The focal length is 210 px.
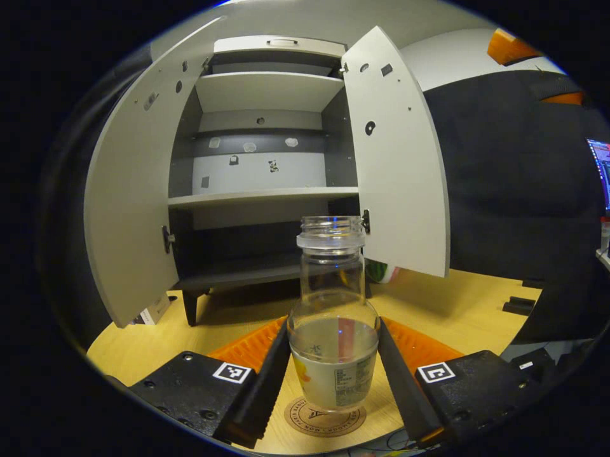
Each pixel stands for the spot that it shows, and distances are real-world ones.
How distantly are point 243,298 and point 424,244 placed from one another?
20.03 inches

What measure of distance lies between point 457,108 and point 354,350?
1518mm

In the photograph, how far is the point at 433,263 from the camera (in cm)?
27.5

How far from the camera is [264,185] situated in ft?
2.218

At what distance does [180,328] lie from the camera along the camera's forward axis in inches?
13.87

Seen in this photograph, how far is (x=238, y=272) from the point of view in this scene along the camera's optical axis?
471 mm

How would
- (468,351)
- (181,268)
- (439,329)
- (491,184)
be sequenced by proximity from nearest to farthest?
1. (468,351)
2. (439,329)
3. (181,268)
4. (491,184)

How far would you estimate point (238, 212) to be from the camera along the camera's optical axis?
64.2 cm

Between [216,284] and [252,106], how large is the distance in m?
0.694

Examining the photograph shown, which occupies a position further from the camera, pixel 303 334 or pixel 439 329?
pixel 439 329

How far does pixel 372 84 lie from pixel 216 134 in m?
0.542

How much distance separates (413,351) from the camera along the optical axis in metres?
0.077

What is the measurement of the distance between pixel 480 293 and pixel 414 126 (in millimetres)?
499

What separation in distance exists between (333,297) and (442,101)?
5.137 feet

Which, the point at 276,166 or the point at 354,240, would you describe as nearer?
the point at 354,240

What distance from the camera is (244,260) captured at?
593 mm

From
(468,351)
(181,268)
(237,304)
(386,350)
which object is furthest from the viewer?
(237,304)

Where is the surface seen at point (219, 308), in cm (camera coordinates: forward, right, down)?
(48.1, -24.1, 24.3)

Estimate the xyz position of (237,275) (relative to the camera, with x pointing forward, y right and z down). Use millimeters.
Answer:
(451, -163, 123)

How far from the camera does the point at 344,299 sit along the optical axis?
0.099 meters

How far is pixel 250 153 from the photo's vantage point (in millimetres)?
655

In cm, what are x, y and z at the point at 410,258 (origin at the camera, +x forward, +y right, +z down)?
(33.0, 19.0, 6.2)

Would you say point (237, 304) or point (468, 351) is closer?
point (468, 351)
